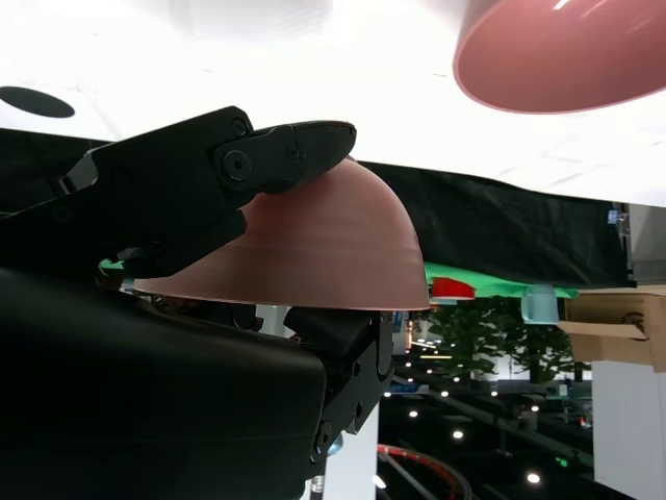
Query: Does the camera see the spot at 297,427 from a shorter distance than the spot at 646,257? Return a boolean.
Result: true
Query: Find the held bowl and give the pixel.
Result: 322,251
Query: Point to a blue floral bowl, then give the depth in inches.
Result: I don't see a blue floral bowl.
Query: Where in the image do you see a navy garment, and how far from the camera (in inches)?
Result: I can't find the navy garment in this picture.
